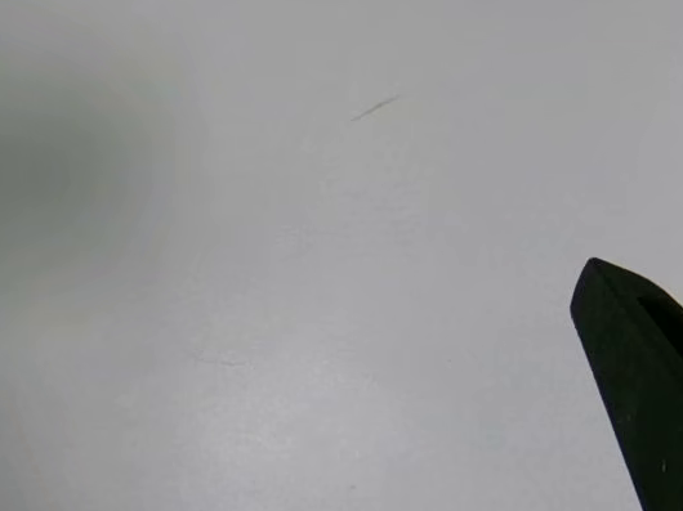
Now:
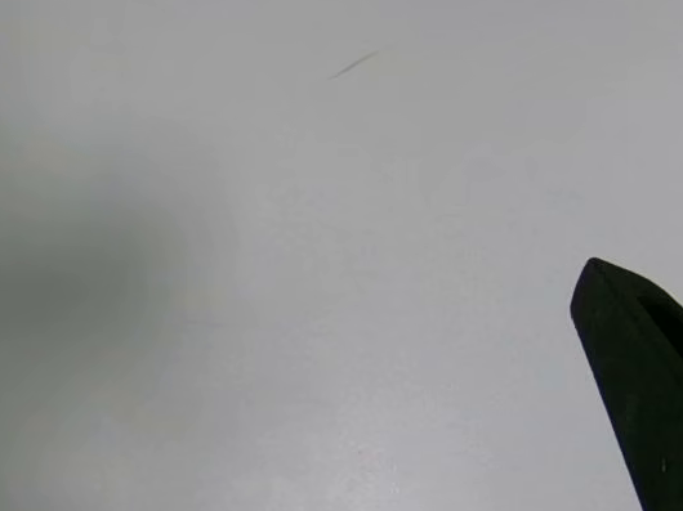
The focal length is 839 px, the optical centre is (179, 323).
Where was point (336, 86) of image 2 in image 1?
[355, 129]
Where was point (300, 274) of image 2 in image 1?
[308, 316]
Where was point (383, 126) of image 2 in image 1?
[398, 172]
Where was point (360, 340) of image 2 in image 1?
[361, 381]
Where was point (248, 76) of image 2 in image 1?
[268, 115]
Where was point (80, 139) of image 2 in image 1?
[96, 173]
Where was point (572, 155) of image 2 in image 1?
[577, 207]
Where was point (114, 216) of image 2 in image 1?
[127, 253]
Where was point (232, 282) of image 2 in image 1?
[241, 322]
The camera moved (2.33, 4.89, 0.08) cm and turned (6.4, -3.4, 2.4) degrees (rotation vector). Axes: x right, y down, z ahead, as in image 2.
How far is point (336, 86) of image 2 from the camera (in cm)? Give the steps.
Same point in image 1: (355, 129)
Lens distortion: small
Without the rotation = (355, 129) rotated by (-6.4, 3.4, -2.4) degrees = (397, 216)
Shift in y = 216 - 86 = 130 px
Pixels from centre = 216 - 323 = -107 px
Depth = (focal length · move down - pixels from centre · move ahead) / shift = (839 · 4.89 - (-107) · 0.08) / 130 = (4102.71 - (-8.56)) / 130 = 4111.27 / 130 = 31.6 cm
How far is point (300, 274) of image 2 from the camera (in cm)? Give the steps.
Same point in image 1: (308, 316)
Lens distortion: small
Without the rotation = (308, 316) rotated by (-6.4, 3.4, -2.4) degrees = (362, 404)
Shift in y = 404 - 274 = 130 px
Pixels from centre = 404 - 323 = 81 px
Depth = (focal length · move down - pixels from centre · move ahead) / shift = (839 · 4.89 - 81 · 0.08) / 130 = (4102.71 - 6.48) / 130 = 4096.23 / 130 = 31.5 cm
